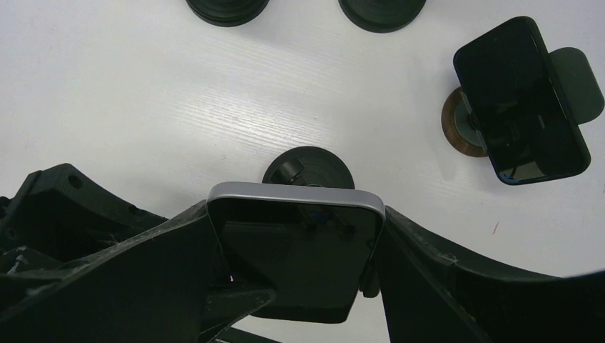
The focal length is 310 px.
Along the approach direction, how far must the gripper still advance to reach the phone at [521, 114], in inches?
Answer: 5.6 in
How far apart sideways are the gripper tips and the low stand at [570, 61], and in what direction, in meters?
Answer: Right 0.230 m
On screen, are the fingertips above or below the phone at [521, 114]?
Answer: Below
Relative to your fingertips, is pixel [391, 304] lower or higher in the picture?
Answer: Lower
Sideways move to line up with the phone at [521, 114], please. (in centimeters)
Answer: Right 21.0 cm
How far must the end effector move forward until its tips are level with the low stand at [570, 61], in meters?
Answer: 0.154 m
